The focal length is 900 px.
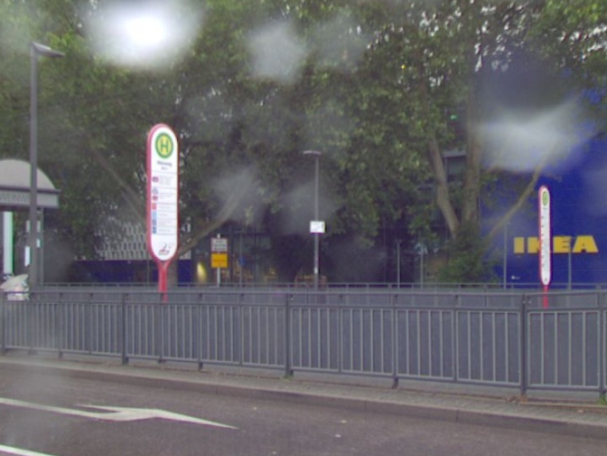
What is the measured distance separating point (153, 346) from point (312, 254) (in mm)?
47144

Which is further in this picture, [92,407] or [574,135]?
[574,135]

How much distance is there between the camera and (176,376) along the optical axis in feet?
35.0

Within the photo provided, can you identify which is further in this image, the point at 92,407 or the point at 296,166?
the point at 296,166

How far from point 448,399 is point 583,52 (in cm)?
2111

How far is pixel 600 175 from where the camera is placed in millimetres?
58300

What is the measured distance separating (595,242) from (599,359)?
52974 mm

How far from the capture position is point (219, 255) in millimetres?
39769

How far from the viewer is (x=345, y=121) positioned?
107ft

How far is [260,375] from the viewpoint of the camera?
1038 cm

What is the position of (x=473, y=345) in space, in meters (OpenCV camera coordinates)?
(1.63, 1.09, 8.70)

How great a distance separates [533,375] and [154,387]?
4.49 meters

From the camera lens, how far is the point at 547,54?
89.8 feet

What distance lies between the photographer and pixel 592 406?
783 centimetres

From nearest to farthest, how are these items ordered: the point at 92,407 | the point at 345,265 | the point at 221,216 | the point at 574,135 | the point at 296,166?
the point at 92,407, the point at 574,135, the point at 296,166, the point at 221,216, the point at 345,265

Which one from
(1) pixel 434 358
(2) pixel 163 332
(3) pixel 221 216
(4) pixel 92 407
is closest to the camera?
(1) pixel 434 358

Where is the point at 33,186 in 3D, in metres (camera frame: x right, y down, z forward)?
(-4.66, -0.69, 15.42)

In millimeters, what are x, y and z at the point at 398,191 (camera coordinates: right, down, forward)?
(5733, -2132, 54751)

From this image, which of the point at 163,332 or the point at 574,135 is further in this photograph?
the point at 574,135

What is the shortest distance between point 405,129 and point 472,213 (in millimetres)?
4509

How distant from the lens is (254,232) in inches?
3023

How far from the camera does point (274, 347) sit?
10175mm

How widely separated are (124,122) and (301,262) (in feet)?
67.1
